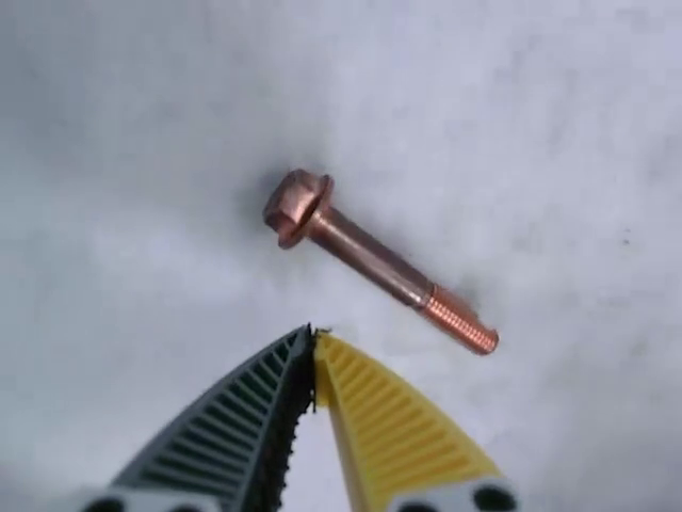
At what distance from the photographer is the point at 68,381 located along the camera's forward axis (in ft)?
0.525

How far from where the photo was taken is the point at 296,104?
0.116m

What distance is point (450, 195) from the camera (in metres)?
0.126

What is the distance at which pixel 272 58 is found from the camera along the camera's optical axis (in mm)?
111

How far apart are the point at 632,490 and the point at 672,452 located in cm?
2.2

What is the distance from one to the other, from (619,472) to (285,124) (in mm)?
169

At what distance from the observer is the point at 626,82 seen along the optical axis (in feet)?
0.367

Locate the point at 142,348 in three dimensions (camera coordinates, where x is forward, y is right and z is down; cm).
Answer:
(15.3, -6.4, 2.9)

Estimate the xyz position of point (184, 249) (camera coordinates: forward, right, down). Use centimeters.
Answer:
(13.6, -4.5, -0.2)

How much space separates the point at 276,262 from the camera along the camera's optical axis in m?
0.137

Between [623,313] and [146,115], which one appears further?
[623,313]

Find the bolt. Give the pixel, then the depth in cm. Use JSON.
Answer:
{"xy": [374, 260], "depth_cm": 12.6}

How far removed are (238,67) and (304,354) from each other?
0.228ft

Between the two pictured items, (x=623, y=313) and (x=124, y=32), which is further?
(x=623, y=313)

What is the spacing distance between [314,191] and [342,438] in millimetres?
56

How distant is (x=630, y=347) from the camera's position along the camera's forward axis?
14.7cm

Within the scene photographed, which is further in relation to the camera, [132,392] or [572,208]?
[132,392]

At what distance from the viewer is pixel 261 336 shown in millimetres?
150
